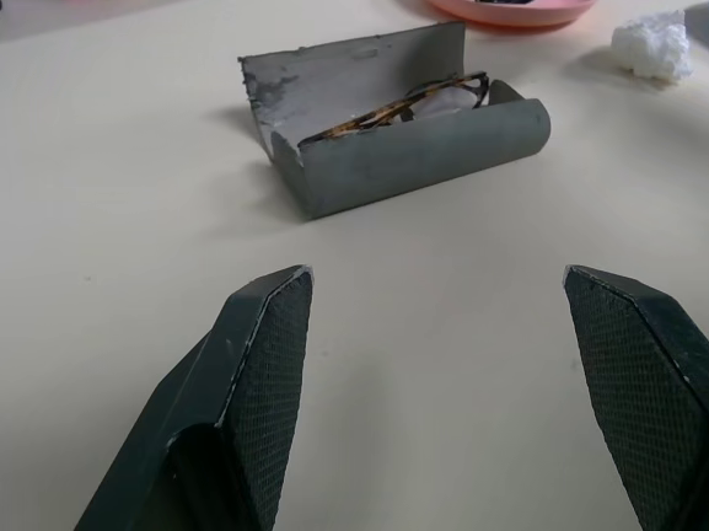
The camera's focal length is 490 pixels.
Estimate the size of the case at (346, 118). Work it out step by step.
Real size: about 15.7 cm
Opposite edges: (260, 142), (492, 79)
Size in the image = sqrt((492 - 260)^2 + (142 - 79)^2) = 240 px
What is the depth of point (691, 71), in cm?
36.2
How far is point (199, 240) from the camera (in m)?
0.235
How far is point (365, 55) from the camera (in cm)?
31.4
